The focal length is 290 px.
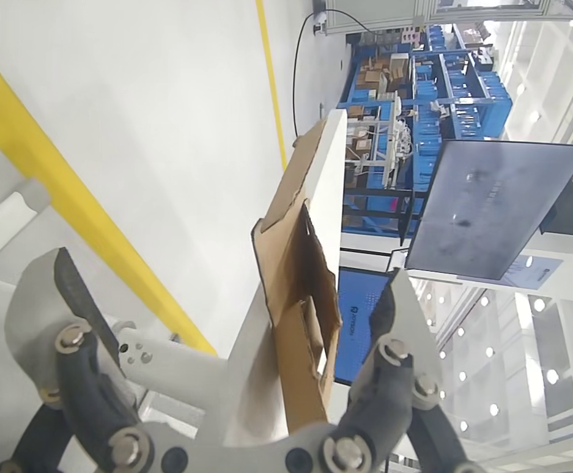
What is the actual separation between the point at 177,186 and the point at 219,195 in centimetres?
32.2

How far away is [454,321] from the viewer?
19.924 feet

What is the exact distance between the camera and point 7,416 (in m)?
0.468

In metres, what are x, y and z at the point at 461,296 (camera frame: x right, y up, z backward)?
(3.132, -1.082, -5.620)

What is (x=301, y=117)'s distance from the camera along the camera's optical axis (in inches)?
101.40

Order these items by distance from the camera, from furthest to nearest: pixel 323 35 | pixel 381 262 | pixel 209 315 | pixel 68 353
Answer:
1. pixel 381 262
2. pixel 323 35
3. pixel 209 315
4. pixel 68 353

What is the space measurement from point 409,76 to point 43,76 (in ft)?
17.446

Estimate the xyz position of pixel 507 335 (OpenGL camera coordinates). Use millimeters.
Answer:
(3794, -1697, -5324)

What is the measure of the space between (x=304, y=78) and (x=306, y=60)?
14.5cm

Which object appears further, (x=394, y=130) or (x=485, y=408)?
(x=485, y=408)

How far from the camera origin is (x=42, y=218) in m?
0.555

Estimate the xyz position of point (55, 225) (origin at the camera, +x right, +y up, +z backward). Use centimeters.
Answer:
(-51.7, 2.8, -58.4)

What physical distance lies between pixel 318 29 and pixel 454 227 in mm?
2045

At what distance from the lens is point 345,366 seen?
3394 millimetres

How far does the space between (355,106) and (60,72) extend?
13.866 feet

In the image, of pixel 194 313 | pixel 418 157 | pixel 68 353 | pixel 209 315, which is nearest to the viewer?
pixel 68 353

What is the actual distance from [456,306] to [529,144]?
460.2 centimetres

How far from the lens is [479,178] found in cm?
218.8

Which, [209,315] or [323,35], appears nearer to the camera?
[209,315]

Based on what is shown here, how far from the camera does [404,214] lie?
2.676 meters

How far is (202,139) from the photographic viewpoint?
1136 mm

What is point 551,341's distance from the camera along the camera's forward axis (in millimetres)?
4694

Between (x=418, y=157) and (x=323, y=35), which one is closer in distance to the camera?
(x=323, y=35)
